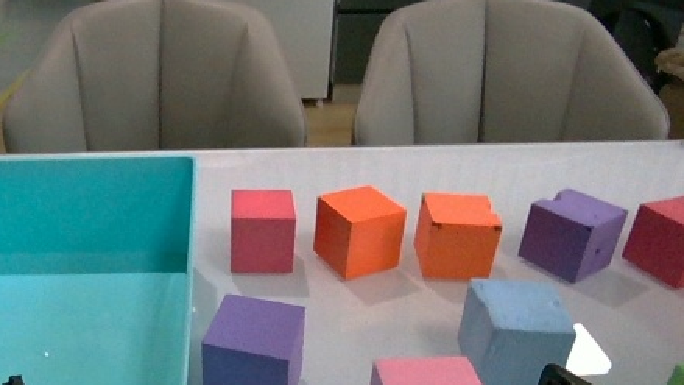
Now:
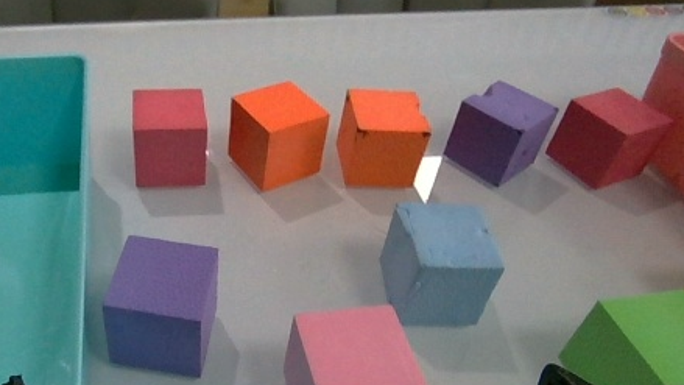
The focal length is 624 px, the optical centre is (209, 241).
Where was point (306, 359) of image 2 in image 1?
out of view
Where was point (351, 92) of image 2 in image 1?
[426, 195]
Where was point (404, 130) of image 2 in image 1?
[476, 224]
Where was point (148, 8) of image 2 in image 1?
[243, 143]
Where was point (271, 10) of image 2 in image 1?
[353, 143]
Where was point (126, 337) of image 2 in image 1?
[221, 381]
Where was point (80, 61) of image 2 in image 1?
[190, 161]
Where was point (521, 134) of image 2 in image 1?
[591, 231]
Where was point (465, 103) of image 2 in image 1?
[534, 205]
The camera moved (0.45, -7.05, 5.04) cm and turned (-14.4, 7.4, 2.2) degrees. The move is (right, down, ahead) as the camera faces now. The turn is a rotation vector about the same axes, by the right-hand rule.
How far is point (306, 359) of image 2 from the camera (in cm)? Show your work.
In image 1: out of view, so can't triangulate
Estimated depth ≈ 33.3 cm
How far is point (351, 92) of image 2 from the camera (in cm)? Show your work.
In image 1: (426, 195)
Lens distortion: small
Without the rotation = (426, 195) rotated by (14.4, -7.4, -2.2) degrees = (343, 28)
Shift in y = 28 - 92 = -64 px
Pixels from centre = 28 - 241 = -213 px
Depth = (focal length × move down - pixels from centre × move ahead) / shift = (624 × (-7.05) - (-213) × 5.04) / (-64) = (-4399.2 - (-1073.52)) / (-64) = -3325.68 / (-64) = 52.0 cm
